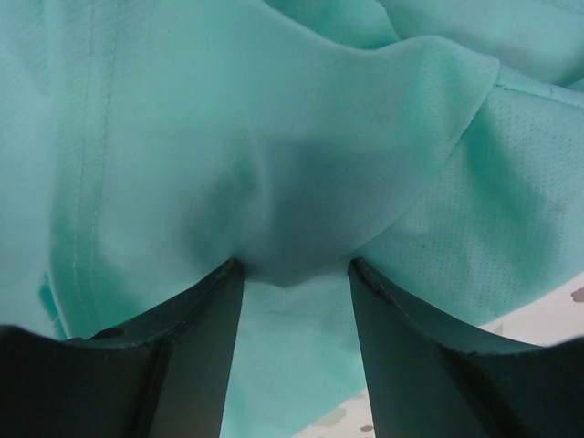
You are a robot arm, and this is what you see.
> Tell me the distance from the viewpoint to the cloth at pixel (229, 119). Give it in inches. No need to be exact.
5 in
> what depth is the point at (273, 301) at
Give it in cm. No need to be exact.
16 cm
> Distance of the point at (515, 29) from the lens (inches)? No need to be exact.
4 in
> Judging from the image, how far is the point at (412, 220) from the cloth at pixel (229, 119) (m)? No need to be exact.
0.07 m
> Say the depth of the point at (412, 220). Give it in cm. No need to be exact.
13 cm
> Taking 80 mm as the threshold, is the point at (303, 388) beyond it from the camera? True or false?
True
